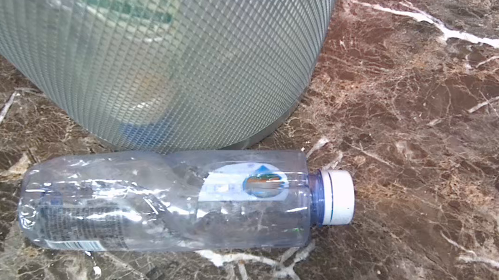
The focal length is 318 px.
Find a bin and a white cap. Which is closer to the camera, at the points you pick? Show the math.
Bin: at (126, 29), depth: about 12.1 cm
White cap: at (341, 197), depth: about 18.4 cm
Compare the depths: 12.1 < 18.4
Answer: bin
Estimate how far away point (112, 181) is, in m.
0.170
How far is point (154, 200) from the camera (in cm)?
16.7
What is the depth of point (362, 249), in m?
0.217
